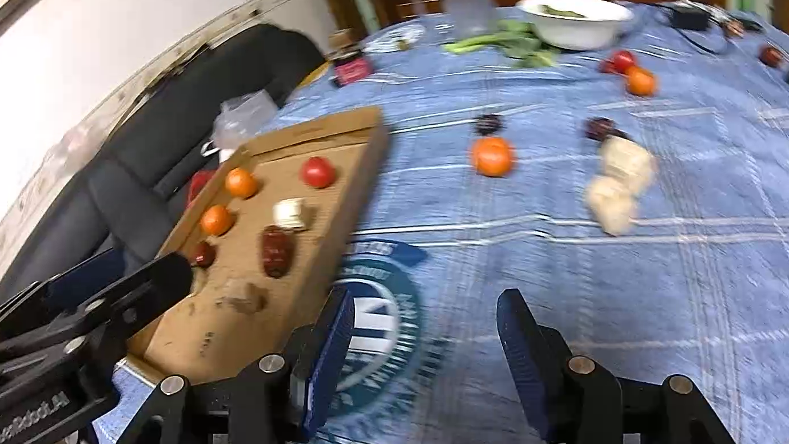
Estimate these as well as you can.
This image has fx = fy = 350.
To shift a digital zoom from framing the fruit at [493, 159] to framing the orange at [217, 218], which horizontal direction must the view pan in the image, left or right?
Left
Would a person facing the camera see the fruit at [493, 159] to the right of the orange at [217, 218]?
No
With x growing to the right, is centre_x minus the white bowl at [601, 24]'s x greater than zero?
No
